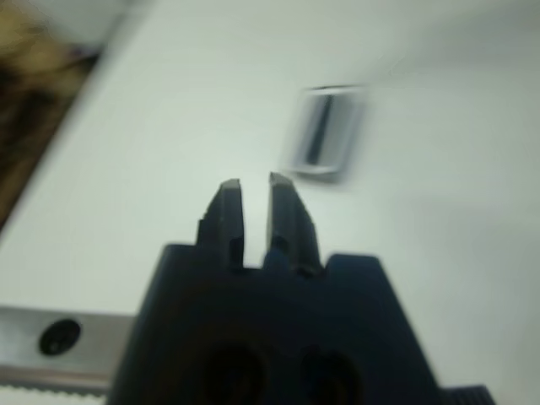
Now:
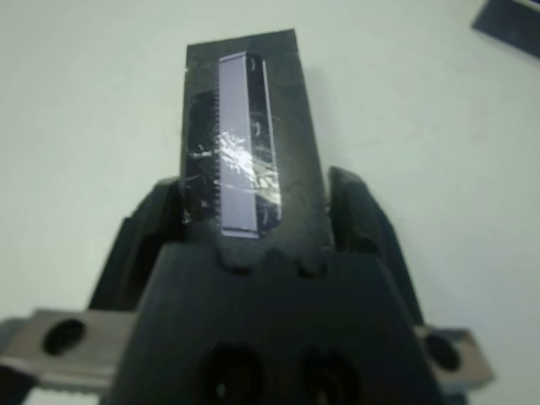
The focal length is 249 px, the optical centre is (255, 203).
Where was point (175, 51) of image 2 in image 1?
[173, 240]
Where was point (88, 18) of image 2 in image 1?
[129, 228]
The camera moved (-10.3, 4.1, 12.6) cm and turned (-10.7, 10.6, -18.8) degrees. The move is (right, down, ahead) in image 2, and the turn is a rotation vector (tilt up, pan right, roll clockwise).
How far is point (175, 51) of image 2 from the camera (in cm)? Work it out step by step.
Match in image 1: (173, 240)
Lens distortion: small
Corrected for the turn = (173, 240) rotated by (10.7, -10.6, 18.8) degrees = (118, 156)
Disparity in y = 156 - 51 = 105 px
Pixels from centre = 156 - 203 = -47 px
Depth = (focal length * move down - pixels from centre * move ahead) / disparity = (249 * 4.1 - (-47) * 12.6) / 105 = (1020.9 - (-592.2)) / 105 = 1613.1 / 105 = 15.4 cm
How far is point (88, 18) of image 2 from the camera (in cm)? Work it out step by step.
Match in image 1: (129, 228)
Lens distortion: small
Corrected for the turn = (129, 228) rotated by (10.7, -10.6, 18.8) degrees = (69, 126)
Disparity in y = 126 - 18 = 108 px
Pixels from centre = 126 - 203 = -77 px
Depth = (focal length * move down - pixels from centre * move ahead) / disparity = (249 * 4.1 - (-77) * 12.6) / 108 = (1020.9 - (-970.2)) / 108 = 1991.1 / 108 = 18.4 cm
